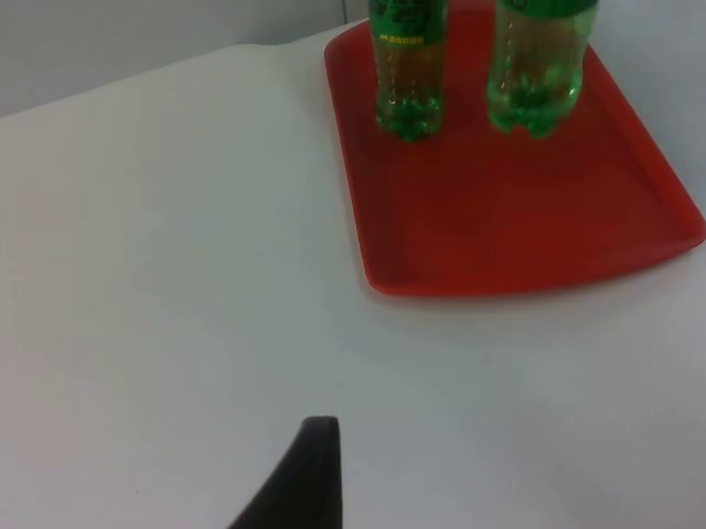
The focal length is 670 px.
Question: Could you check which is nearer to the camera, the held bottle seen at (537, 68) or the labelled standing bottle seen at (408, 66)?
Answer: the held bottle

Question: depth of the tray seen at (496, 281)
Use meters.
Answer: 0.486 meters

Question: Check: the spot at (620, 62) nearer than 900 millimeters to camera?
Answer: yep

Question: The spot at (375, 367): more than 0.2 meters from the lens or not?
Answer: yep

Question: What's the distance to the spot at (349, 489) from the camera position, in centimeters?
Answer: 41.0 centimeters

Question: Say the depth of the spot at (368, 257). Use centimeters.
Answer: 51.3 centimeters

